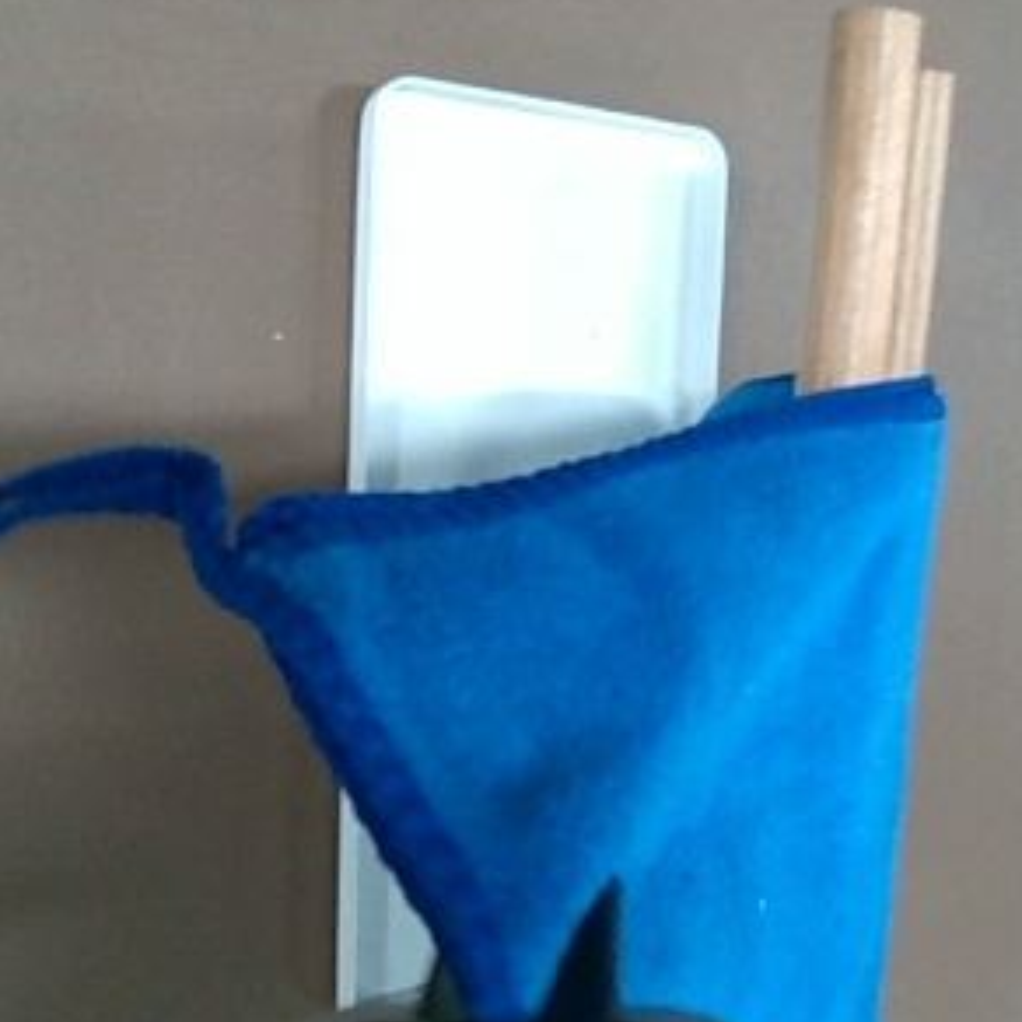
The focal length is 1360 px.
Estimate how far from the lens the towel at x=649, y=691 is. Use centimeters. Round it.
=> Roughly 17 cm.
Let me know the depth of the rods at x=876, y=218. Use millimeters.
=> Roughly 242 mm.
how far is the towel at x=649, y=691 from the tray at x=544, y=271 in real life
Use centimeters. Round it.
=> Roughly 20 cm.
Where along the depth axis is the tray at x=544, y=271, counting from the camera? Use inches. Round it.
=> Roughly 14 in.
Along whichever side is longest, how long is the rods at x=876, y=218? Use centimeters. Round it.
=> Roughly 7 cm.
